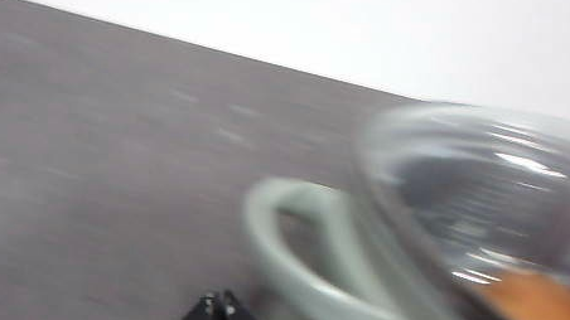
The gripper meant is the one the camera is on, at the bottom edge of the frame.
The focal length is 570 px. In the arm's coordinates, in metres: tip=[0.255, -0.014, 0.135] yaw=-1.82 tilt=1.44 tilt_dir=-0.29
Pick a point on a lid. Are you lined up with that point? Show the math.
Lid: at (493, 200)
Where the gripper would land, going straight down: below the image
Gap right in the image: about 0.147 m
Gap up in the image: about 0.146 m
Image right, in the arm's axes = (cos(yaw), sin(yaw)) = (cos(-1.82), sin(-1.82)) = (-0.247, -0.969)
Image up, in the arm's axes = (-sin(yaw), cos(yaw)) = (0.969, -0.247)
Move = gap right * image right + gap up * image up = 0.147 * (-0.247, -0.969) + 0.146 * (0.969, -0.247) = (0.105, -0.179) m
Target = tip + move = (0.255, -0.014) + (0.105, -0.179) = (0.360, -0.193) m
Distance to move = sqrt(0.105^2 + (-0.179)^2) = 0.208 m
Lined up (within 0.02 m)? 0.208 >= 0.02, so no
